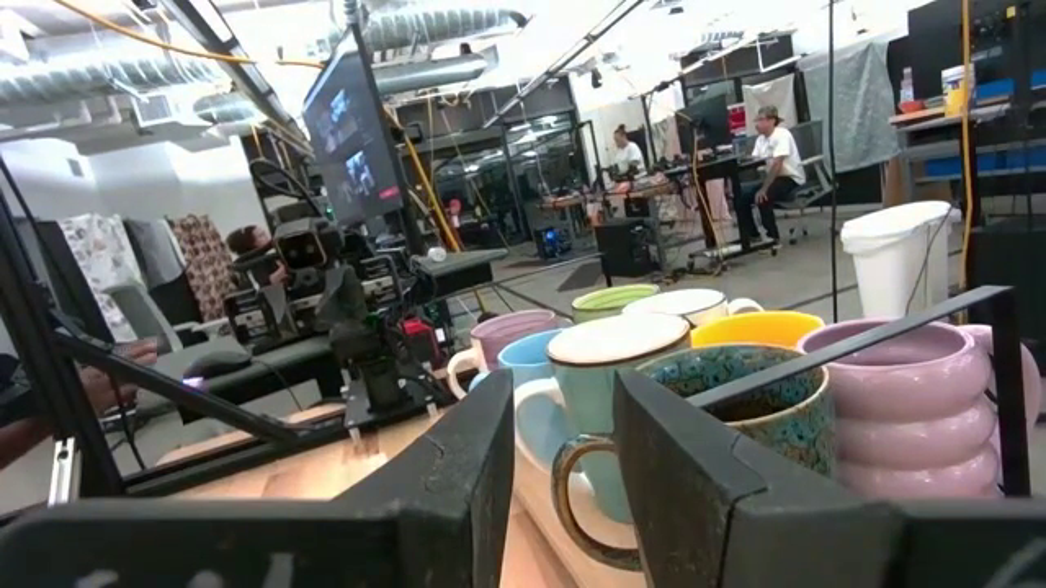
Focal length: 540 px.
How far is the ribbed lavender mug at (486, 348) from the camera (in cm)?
55.0
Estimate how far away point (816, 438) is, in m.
0.232
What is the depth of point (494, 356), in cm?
49.4
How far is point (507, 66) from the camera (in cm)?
526.5
